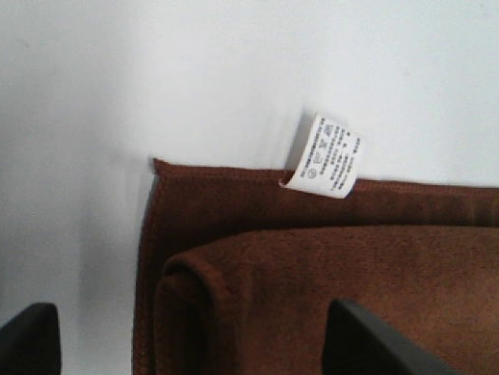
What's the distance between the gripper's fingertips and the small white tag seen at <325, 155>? 97 mm.
